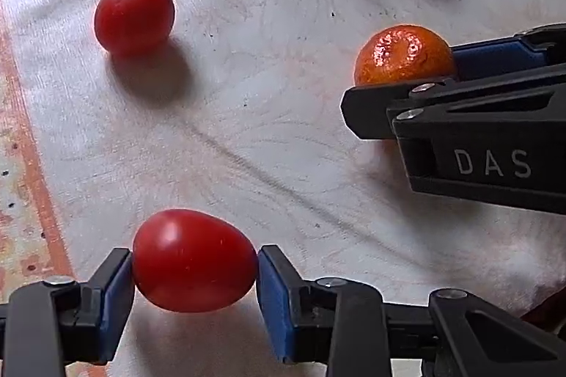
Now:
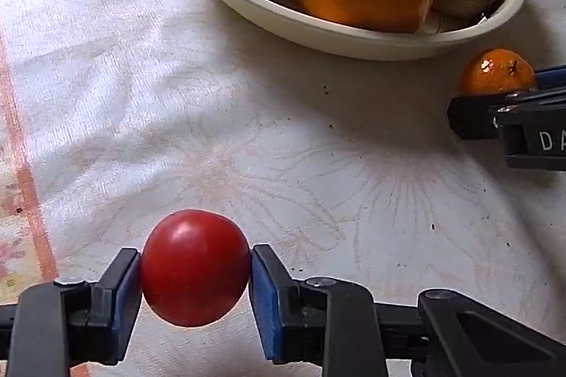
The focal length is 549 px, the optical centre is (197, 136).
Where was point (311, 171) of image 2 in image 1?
out of view
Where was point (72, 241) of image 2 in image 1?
[24, 17]
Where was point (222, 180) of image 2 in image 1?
out of view
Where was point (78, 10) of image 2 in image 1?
out of view
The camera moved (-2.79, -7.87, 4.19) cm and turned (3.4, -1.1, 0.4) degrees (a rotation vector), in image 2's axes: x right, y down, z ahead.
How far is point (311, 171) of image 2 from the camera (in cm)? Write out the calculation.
Same point in image 1: out of view, so can't triangulate
Depth by eye ~ 21.7 cm
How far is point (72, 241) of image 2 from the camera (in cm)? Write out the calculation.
Same point in image 1: (24, 17)
Lens distortion: too large to triangulate
Depth by eye ~ 19.9 cm
